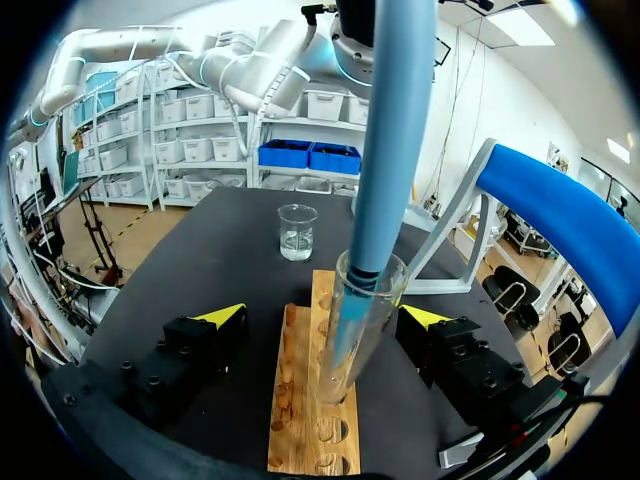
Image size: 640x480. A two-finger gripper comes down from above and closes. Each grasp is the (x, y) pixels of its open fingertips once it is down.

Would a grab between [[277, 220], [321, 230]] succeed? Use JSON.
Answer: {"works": true}

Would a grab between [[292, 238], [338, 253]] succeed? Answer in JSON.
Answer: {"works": false, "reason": "finger_hits_object"}

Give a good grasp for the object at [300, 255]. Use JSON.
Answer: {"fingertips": [[271, 226], [321, 229]]}

